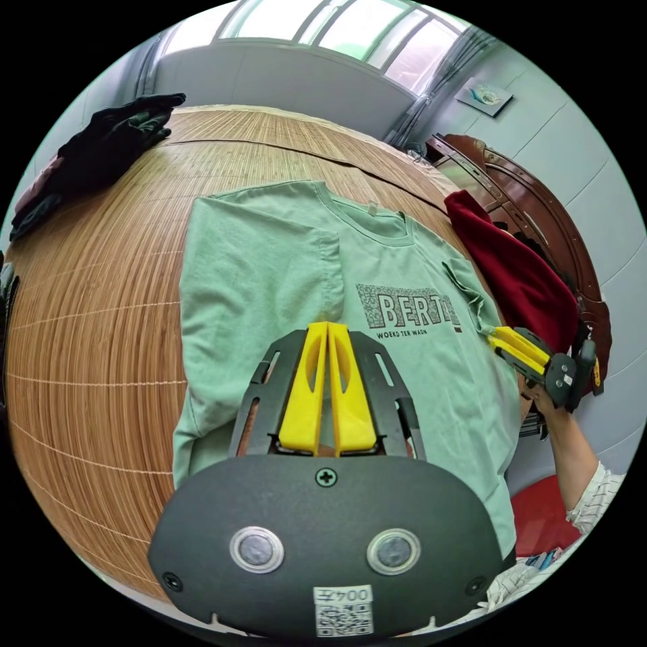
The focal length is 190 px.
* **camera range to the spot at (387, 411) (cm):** 7.0
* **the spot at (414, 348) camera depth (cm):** 24.4
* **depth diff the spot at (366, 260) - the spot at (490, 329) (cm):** -7.0
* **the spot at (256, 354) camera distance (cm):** 15.9
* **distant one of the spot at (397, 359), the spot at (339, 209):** spot at (339, 209)
